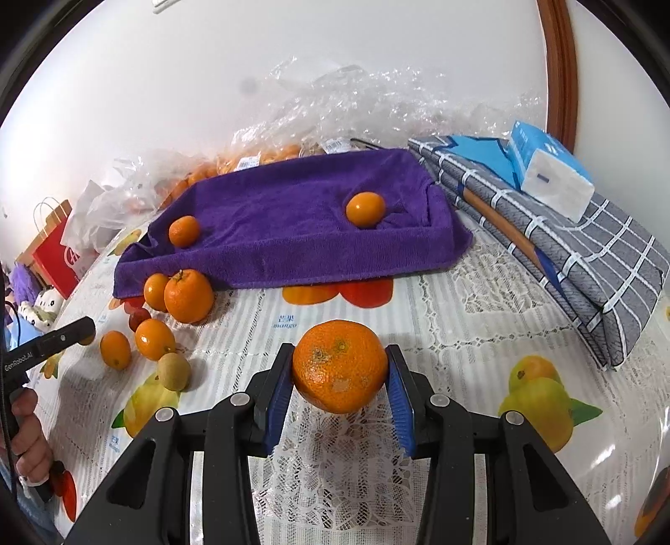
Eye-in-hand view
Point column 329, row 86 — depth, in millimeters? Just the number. 365
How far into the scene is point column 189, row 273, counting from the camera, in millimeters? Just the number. 175
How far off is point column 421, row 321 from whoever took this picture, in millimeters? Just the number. 158
